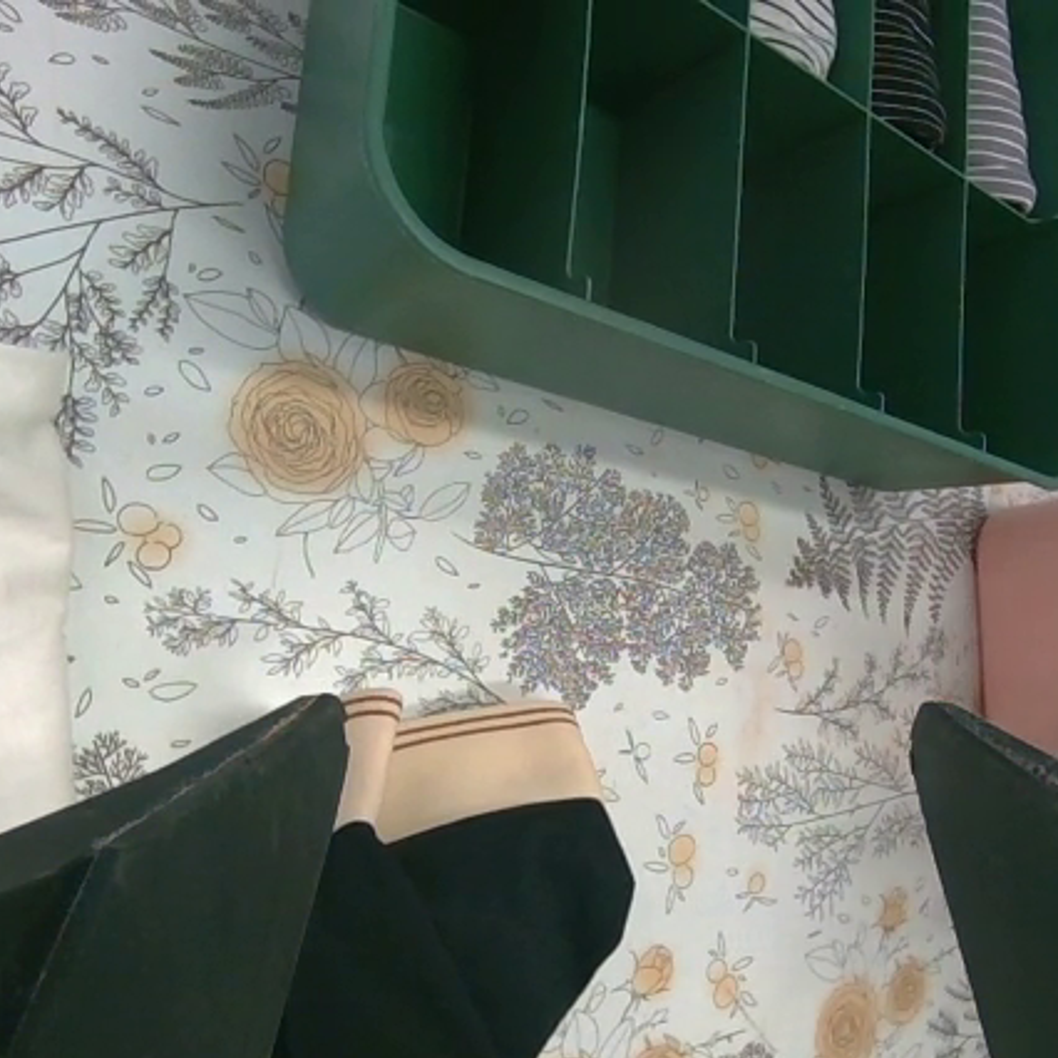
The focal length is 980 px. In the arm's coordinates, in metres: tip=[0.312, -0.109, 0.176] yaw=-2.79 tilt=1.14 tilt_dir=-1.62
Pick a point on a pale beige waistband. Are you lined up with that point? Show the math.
Pale beige waistband: at (470, 763)
Going straight down, the gripper lands at: (364, 718)
Gap right in the image: about 0.051 m
Gap up in the image: about -0.014 m
Image right, in the arm's axes = (cos(yaw), sin(yaw)) = (cos(-2.79), sin(-2.79)) = (-0.939, -0.344)
Image up, in the arm's axes = (-sin(yaw), cos(yaw)) = (0.344, -0.939)
Move = gap right * image right + gap up * image up = 0.051 * (-0.939, -0.344) + (-0.014) * (0.344, -0.939) = (-0.053, -0.004) m
New position = tip + move = (0.312, -0.109) + (-0.053, -0.004) = (0.259, -0.113) m
Length of the move = sqrt((-0.053)^2 + (-0.004)^2) = 0.053 m
Lined up (within 0.02 m)? 0.053 >= 0.02, so no
